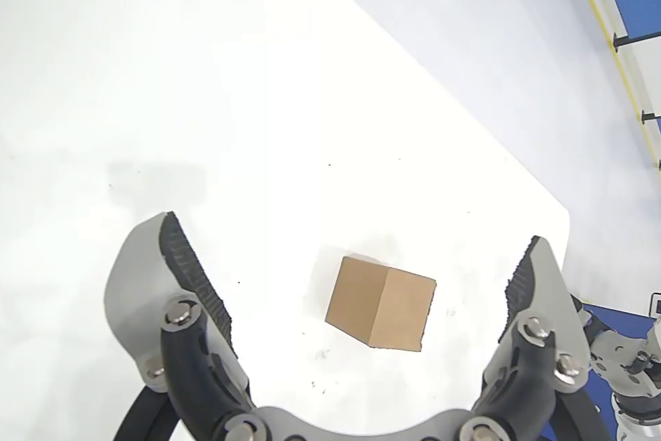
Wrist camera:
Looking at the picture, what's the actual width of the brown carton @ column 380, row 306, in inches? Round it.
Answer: 4
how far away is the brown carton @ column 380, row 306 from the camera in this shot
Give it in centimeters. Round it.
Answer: 31
